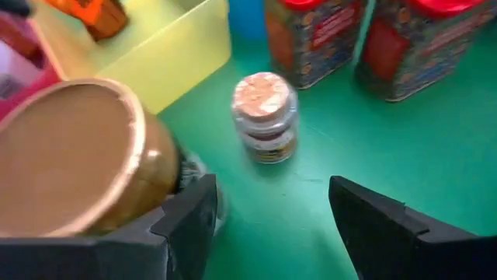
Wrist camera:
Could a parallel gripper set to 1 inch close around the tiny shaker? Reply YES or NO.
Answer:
NO
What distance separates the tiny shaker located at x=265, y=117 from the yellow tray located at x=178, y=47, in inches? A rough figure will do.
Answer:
Approx. 4 inches
